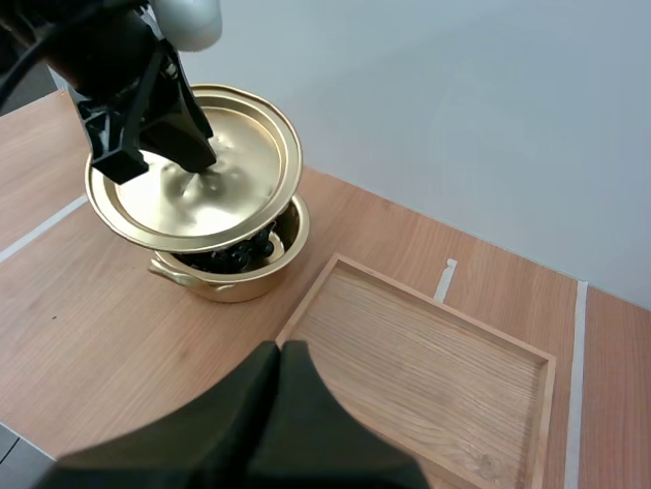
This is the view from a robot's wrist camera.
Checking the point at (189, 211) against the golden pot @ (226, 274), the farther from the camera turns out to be the golden pot @ (226, 274).
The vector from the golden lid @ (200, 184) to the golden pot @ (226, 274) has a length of 8.8 cm.
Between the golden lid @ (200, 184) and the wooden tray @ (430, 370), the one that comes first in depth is the golden lid.
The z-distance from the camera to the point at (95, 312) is 40.2 cm.
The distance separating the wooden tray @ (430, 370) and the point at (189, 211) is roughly 27.3 cm.
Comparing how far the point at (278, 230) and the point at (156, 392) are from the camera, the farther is the point at (278, 230).
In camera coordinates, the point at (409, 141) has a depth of 49.3 cm.
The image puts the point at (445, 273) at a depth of 49.2 cm.
